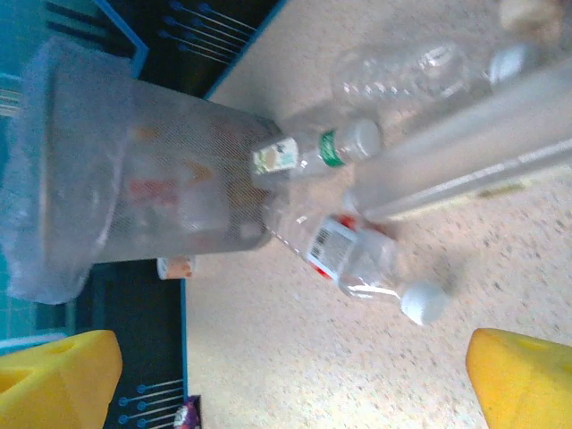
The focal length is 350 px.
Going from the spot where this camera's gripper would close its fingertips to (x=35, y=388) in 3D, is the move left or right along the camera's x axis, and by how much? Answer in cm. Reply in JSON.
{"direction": "left", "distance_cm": 4.8}

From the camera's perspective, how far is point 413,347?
0.306 meters

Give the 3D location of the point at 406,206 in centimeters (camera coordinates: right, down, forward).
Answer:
(8.8, -0.8, 25.9)

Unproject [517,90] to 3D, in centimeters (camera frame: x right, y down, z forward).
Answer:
(13.4, -7.4, 20.1)

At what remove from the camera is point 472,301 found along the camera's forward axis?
26.6 centimetres

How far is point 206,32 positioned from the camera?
607 mm

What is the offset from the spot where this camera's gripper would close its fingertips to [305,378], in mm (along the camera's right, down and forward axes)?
(21, 164, 339)

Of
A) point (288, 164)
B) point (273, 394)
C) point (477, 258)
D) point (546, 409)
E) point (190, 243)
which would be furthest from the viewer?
point (273, 394)

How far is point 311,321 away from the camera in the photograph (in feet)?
1.401

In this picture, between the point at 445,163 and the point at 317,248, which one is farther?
the point at 317,248

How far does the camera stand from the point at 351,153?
334 millimetres

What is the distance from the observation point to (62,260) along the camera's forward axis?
34.9 centimetres

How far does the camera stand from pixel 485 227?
260 mm

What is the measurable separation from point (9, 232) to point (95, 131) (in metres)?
0.122

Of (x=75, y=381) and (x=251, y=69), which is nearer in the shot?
(x=75, y=381)

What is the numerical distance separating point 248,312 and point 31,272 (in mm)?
308

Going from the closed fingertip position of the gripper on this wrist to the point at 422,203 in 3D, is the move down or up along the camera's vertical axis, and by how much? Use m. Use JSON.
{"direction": "up", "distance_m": 0.045}

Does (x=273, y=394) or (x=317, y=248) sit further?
(x=273, y=394)

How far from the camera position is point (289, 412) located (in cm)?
45.8

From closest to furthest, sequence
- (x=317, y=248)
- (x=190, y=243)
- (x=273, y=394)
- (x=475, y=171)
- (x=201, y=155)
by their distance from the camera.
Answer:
(x=475, y=171), (x=317, y=248), (x=201, y=155), (x=190, y=243), (x=273, y=394)

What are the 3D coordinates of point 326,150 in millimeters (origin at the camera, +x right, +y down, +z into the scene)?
(39, -67, 350)

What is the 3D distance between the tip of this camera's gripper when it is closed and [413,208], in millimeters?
192

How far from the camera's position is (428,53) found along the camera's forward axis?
0.841 feet

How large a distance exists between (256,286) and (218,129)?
9.74 inches

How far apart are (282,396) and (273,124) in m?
0.381

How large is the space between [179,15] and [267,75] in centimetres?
18.4

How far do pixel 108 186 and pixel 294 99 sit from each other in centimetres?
26.6
